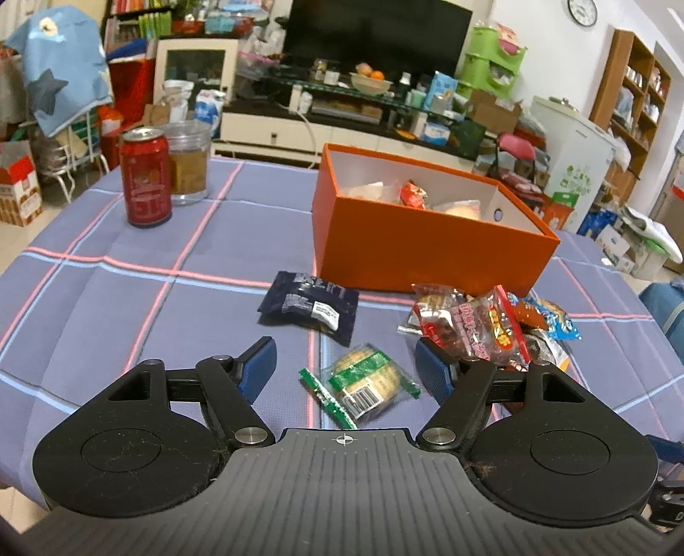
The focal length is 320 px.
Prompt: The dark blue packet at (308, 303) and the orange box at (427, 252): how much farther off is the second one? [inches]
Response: around 1.7 in

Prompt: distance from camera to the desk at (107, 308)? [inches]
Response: around 9.2 in

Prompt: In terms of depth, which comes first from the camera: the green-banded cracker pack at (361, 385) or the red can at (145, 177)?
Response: the green-banded cracker pack

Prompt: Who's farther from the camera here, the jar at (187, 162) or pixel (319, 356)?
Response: the jar at (187, 162)

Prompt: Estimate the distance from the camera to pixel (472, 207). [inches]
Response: around 17.4 in

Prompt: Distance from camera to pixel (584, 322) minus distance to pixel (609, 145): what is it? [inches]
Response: around -45.1 in

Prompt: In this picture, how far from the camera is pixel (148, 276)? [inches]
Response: around 11.0 in

